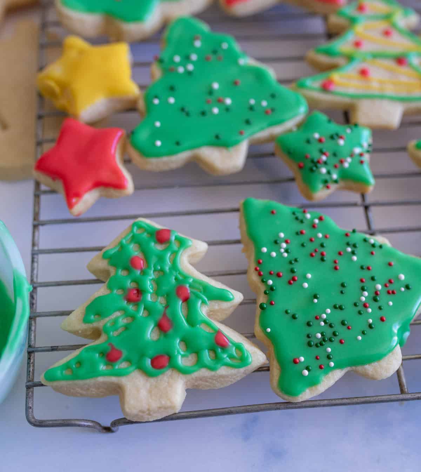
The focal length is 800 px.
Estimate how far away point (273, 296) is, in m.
0.310
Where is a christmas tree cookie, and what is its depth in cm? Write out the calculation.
Location: (153, 326)
Edge pixels: (121, 404), (198, 241)
Size in the image = √((198 − 121)² + (404 − 241)²) = 180 px
Physical size ≈ 6.7 cm
Depth = focal length × physical size ÷ size in the image = 800 × 6.7 ÷ 180 = 29.8 cm
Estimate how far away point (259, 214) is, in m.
0.325
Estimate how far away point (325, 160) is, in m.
0.338
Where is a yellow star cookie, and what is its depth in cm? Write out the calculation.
Location: (90, 80)
Edge pixels: (37, 79), (136, 85)
Size in the image = √((136 − 37)² + (85 − 79)²) = 99 px
Physical size ≈ 4.4 cm
Depth = focal length × physical size ÷ size in the image = 800 × 4.4 ÷ 99 = 35.6 cm
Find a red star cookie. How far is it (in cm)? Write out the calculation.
Location: (85, 165)
Edge pixels: (34, 169), (122, 164)
Size in the image = √((122 − 34)² + (169 − 164)²) = 88 px
Physical size ≈ 3.7 cm
Depth = focal length × physical size ÷ size in the image = 800 × 3.7 ÷ 88 = 33.6 cm
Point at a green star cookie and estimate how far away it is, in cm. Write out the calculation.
Location: (327, 157)
Edge pixels: (276, 141), (370, 170)
Size in the image = √((370 − 276)² + (170 − 141)²) = 98 px
Physical size ≈ 4.2 cm
Depth = focal length × physical size ÷ size in the image = 800 × 4.2 ÷ 98 = 34.3 cm
